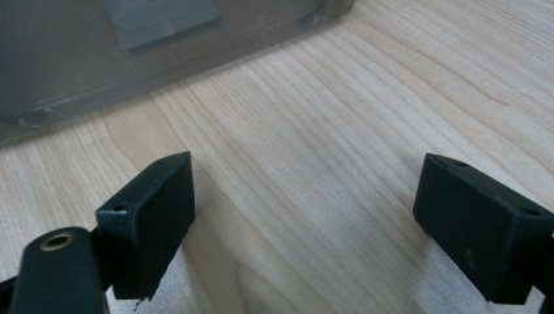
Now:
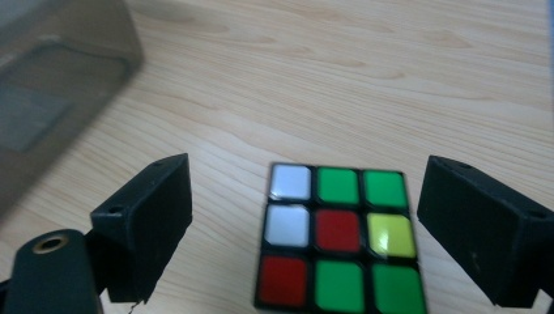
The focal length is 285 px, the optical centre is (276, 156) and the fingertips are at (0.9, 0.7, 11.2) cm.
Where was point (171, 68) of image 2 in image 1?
[423, 10]
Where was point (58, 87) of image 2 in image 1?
out of view
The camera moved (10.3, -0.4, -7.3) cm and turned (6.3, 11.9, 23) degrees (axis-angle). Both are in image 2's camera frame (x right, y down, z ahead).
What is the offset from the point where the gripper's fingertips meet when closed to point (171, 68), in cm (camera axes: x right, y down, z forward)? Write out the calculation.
Same point in image 1: (423, 10)
Lens distortion: small
With the camera's turn undone = (423, 10) rotated by (-6.3, -11.9, -23) degrees = (297, 25)
Disparity in x = 297 - 171 = 126 px
Pixels from centre = 297 - 276 = 21 px
Depth = (focal length * move right - pixels from centre * move ahead) / disparity = (285 * 10.3 - 21 * (-7.3)) / 126 = (2935.5 - (-153.3)) / 126 = 3088.8 / 126 = 24.5 cm
Right of the camera = (x - centre x) * depth / focal length = (171 - 276) * 24.5 / 285 = -9.0 cm
Down from the camera = (y - centre y) * depth / focal length = (68 - 156) * 24.5 / 285 = -7.6 cm
Offset = (right, down, depth) - fingertips = (-9.0, -7.6, 24.5) - (0.9, 0.7, 11.2) = (-9.9, -8.3, 13.3) cm
Between the fingers? no
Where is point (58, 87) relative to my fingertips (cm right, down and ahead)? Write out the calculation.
Same point in image 1: out of view, so can't triangulate
Estimated depth ≈ 23.6 cm
Right of the camera ≈ -18.3 cm
Down from the camera ≈ -5.8 cm
Offset = (right, down, depth) - fingertips = (-18.3, -5.8, 23.6) - (0.9, 0.7, 11.2) = (-19.2, -6.5, 12.4) cm
Between the fingers? no
